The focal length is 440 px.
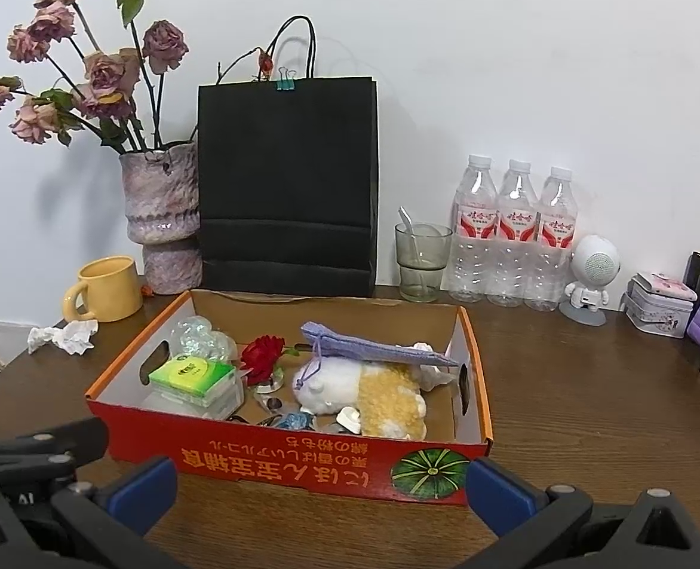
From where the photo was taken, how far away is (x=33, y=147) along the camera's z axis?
74.1 cm

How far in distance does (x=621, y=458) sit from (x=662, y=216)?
466 millimetres

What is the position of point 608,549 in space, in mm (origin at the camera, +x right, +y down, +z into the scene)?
(45, 42, 56)

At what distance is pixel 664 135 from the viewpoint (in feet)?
1.854

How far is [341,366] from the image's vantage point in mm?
410

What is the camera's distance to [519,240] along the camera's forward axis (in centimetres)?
62.8

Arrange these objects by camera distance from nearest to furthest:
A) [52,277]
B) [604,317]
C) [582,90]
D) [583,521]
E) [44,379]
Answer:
[583,521] → [44,379] → [582,90] → [604,317] → [52,277]

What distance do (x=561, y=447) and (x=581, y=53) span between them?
56.6 centimetres

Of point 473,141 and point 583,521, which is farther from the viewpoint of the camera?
point 473,141

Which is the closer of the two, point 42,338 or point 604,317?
point 42,338

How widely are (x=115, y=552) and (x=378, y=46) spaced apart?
0.688m

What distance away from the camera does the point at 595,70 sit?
55.6 centimetres

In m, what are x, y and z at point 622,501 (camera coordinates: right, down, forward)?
(0.249, 0.181, 0.308)

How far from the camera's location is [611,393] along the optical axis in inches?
18.15

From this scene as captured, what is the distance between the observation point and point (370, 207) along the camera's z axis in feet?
1.900

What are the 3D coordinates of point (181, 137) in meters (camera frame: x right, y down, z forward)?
(-0.282, -0.262, 0.699)

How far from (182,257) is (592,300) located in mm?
657

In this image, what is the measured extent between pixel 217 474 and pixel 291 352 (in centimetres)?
20.6

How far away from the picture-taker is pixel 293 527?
29.5 cm

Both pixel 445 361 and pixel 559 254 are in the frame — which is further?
pixel 559 254

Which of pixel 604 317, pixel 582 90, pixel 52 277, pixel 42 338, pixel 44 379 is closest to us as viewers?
pixel 44 379

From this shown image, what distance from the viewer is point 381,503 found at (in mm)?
319

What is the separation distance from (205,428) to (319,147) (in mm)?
398
